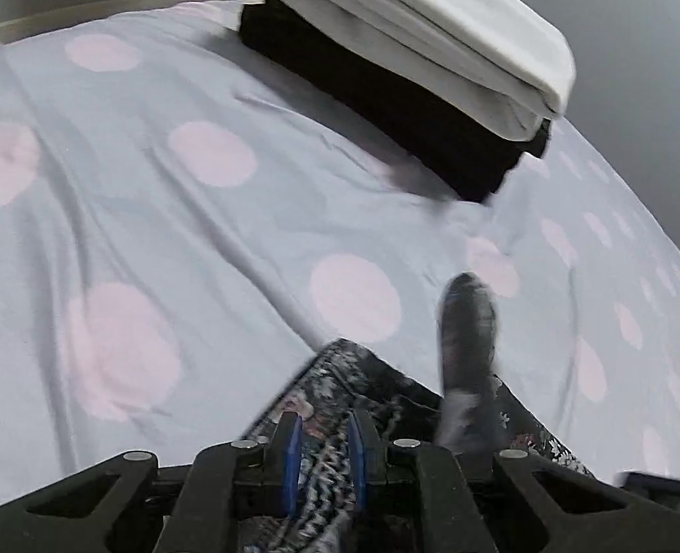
(1) Which is the closer of the two, the spot at pixel column 71, row 271 or the spot at pixel column 393, row 266? Tell me briefly.
Solution: Pretty sure it's the spot at pixel column 71, row 271.
(2) Which is the closer of the two, the spot at pixel column 526, row 378 or the spotted bedsheet at column 63, row 196? Tell me briefly.
Solution: Pretty sure it's the spotted bedsheet at column 63, row 196.
(3) Which is the closer of the two, the spot at pixel column 386, row 287 or the spot at pixel column 454, row 468? Tell me briefly.
Solution: Pretty sure it's the spot at pixel column 454, row 468.
(4) Is the spot at pixel column 214, row 281 less than 20 centimetres away from where the picture was taken? Write 1 for yes and 0 for no.
Solution: 0
(5) the depth at the spot at pixel column 83, row 173? [cm] Tell me briefly.
Solution: The depth is 30.5 centimetres.
